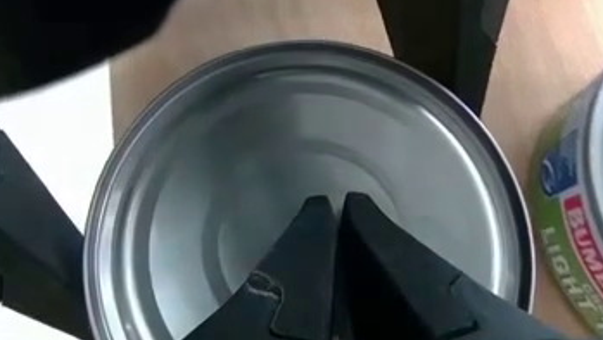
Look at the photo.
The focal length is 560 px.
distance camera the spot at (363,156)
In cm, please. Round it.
It's 11 cm away.
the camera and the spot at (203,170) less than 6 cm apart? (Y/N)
N
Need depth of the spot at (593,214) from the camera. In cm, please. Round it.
Close to 12 cm.
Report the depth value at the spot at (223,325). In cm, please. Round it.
I'd say 6 cm.
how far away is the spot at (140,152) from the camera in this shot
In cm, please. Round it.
Approximately 10 cm.
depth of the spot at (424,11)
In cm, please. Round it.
Its depth is about 12 cm.
